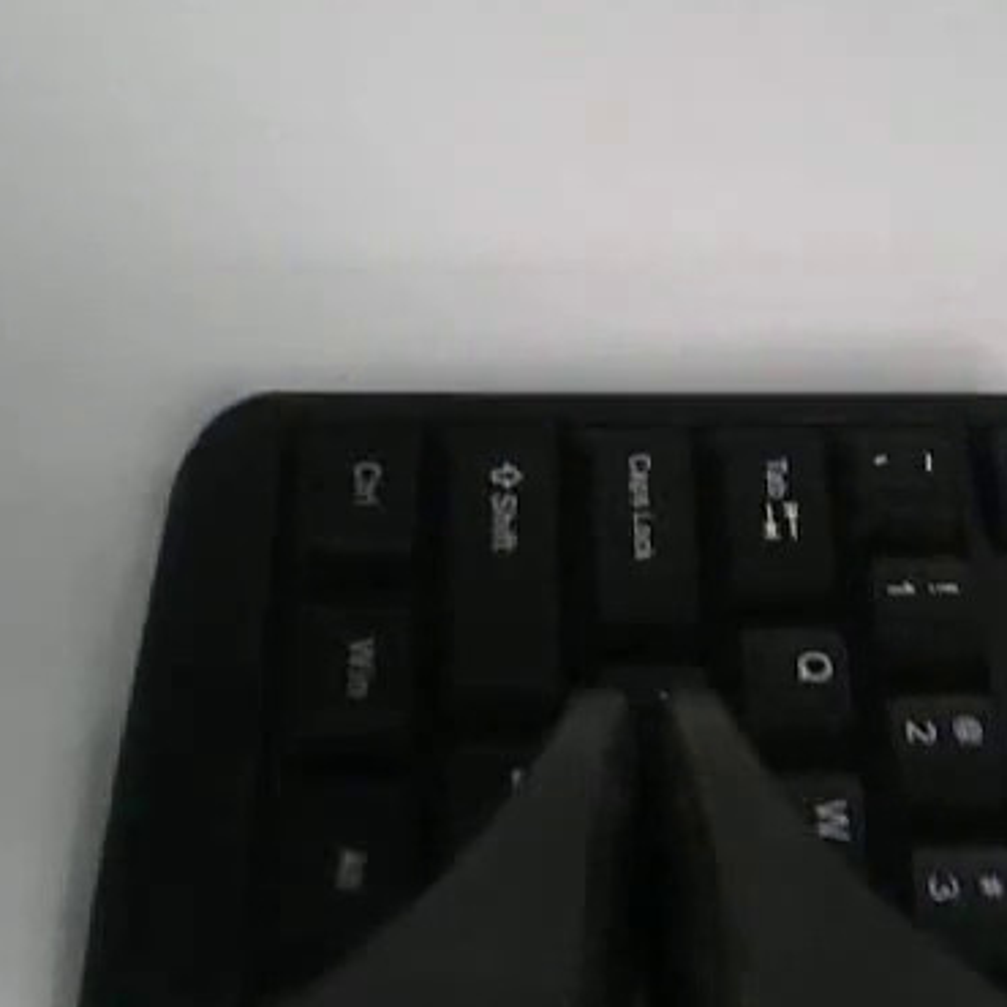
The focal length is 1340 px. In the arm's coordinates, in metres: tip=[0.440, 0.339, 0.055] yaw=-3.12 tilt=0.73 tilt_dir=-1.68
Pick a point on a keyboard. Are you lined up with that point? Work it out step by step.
Keyboard: at (921, 591)
Where the gripper would land if lowered straight down: (572, 906)
Error right in the image ≈ 0.045 m
Error up in the image ≈ 0.041 m
Image right, in the arm's axes = (cos(yaw), sin(yaw)) = (cos(-3.12), sin(-3.12)) = (-1.000, -0.022)
Image up, in the arm's axes = (-sin(yaw), cos(yaw)) = (0.022, -1.000)
Move = error right × image right + error up × image up = 0.045 × (-1.000, -0.022) + 0.041 × (0.022, -1.000) = (-0.044, -0.042) m
Goal = tip + move = (0.440, 0.339) + (-0.044, -0.042) = (0.396, 0.297) m
Length of the move = √((-0.044)² + (-0.042)²) = 0.061 m
Lined up (within 0.02 m)? 0.061 ≥ 0.02, so no
